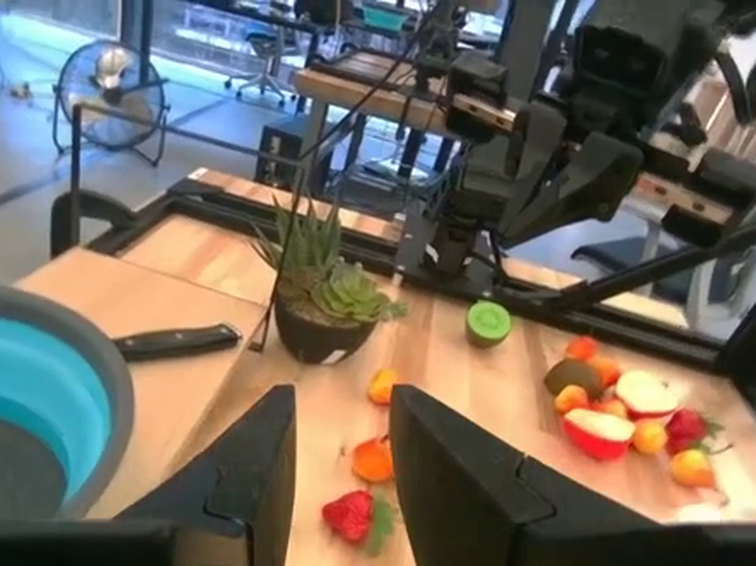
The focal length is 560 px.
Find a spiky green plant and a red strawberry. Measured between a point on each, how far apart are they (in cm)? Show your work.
Spiky green plant: at (348, 297), depth ≈ 49.9 cm
Red strawberry: at (348, 512), depth ≈ 36.1 cm
Offset in the image plane ≈ 14.5 cm
Depth offset = 49.9 - 36.1 = 13.8 cm
Straight-line distance = √(offset in the image plane² + depth offset²) = √(14.5² + 13.8²) = 20.0 cm
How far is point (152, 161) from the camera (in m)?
3.052
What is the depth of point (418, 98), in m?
1.741
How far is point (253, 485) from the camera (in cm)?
6.5
